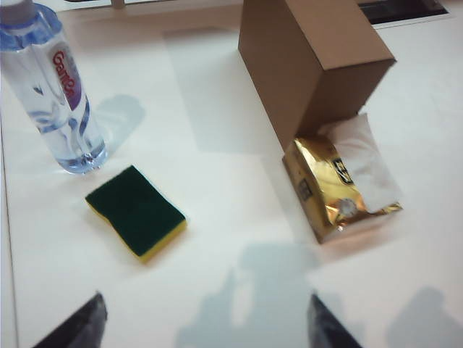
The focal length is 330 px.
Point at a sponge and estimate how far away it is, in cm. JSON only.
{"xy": [137, 212], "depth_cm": 39.2}
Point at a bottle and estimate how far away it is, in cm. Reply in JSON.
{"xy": [52, 87], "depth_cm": 30.4}
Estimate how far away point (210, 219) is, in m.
0.429
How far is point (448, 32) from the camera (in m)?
0.698
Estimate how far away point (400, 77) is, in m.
0.609
